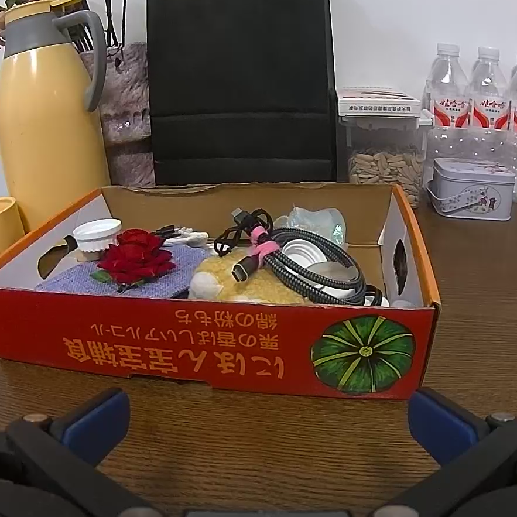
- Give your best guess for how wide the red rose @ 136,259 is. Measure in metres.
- 0.049 metres
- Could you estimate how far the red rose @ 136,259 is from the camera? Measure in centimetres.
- 32.6 centimetres
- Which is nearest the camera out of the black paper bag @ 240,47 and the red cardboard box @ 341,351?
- The red cardboard box
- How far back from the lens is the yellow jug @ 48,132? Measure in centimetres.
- 44.6 centimetres
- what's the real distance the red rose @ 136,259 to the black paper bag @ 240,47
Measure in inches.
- 13.7 inches
